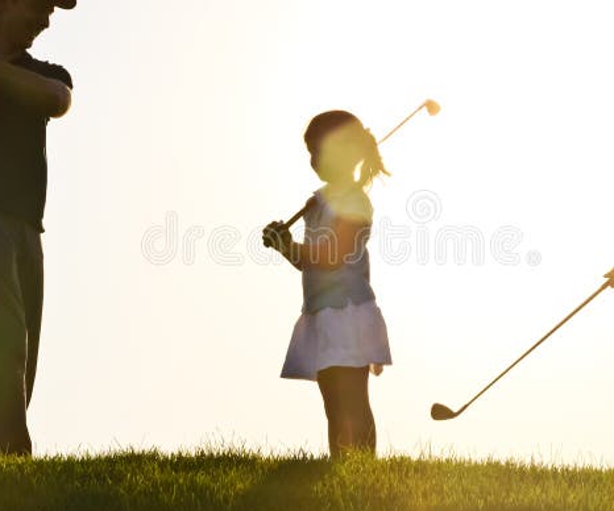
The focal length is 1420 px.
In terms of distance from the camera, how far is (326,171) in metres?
9.16

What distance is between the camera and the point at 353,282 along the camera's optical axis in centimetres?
907

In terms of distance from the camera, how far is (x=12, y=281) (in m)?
8.86

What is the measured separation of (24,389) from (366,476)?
2.40 m

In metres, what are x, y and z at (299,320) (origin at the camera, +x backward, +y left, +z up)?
(-9.21, 0.05, -0.42)

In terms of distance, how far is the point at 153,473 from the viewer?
26.8 ft

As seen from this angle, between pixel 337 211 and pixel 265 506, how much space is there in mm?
2359

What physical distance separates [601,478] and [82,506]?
293 cm

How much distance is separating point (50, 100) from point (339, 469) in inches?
116

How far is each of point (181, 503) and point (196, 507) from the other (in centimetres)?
10

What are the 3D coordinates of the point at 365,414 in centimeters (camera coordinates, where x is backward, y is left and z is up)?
(-910, -37, -101)

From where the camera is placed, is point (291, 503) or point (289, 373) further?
point (289, 373)

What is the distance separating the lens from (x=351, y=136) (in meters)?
9.15

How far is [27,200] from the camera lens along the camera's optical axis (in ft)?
29.4

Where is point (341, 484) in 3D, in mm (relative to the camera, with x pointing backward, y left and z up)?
(-7680, -188, -1229)

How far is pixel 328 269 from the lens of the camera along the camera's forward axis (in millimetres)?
9081

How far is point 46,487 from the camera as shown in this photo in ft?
25.0

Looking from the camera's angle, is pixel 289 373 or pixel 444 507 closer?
pixel 444 507

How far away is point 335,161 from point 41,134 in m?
1.87

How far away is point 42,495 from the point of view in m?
7.46
